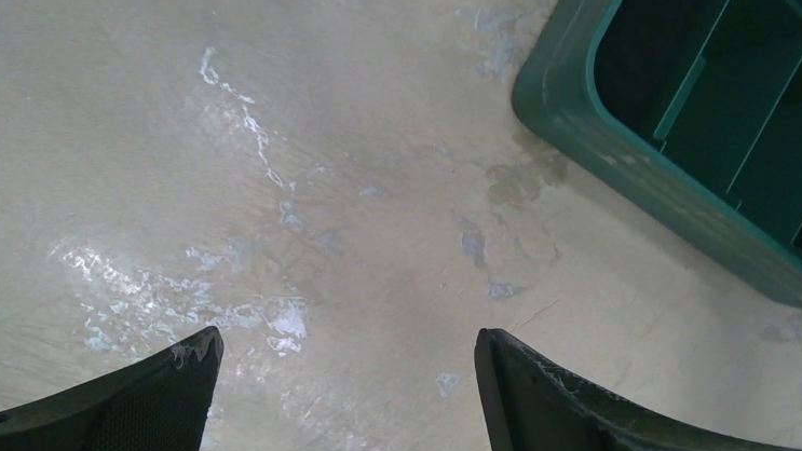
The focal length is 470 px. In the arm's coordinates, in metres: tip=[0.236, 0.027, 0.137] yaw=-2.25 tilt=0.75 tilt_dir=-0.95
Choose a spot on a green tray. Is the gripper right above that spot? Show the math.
Green tray: pixel (723, 163)
Spot straight below the gripper: (315, 277)
Gap right in the image ≈ 0.219 m
Gap up in the image ≈ 0.066 m
Image right, in the arm's axes = (cos(yaw), sin(yaw)) = (cos(-2.25), sin(-2.25)) = (-0.628, -0.778)
Image up, in the arm's axes = (-sin(yaw), cos(yaw)) = (0.778, -0.628)
Move = gap right × image right + gap up × image up = 0.219 × (-0.628, -0.778) + 0.066 × (0.778, -0.628) = (-0.086, -0.212) m
Goal = tip + move = (0.236, 0.027) + (-0.086, -0.212) = (0.150, -0.185) m
Length of the move = √((-0.086)² + (-0.212)²) = 0.229 m
Lined up (within 0.02 m)? 0.229 ≥ 0.02, so no
